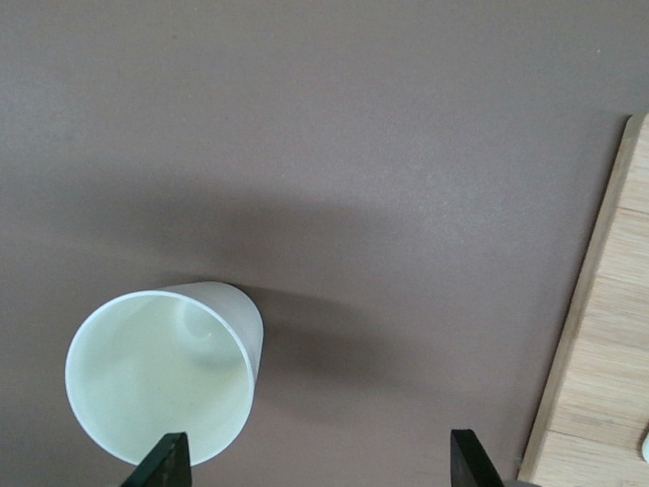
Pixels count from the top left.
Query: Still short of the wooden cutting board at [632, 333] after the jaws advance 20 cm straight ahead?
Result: no
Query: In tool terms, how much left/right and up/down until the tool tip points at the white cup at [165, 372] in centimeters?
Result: Slide 8.5 cm to the left and 0.2 cm up.
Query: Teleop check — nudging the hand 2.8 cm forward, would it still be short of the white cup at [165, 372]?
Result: yes
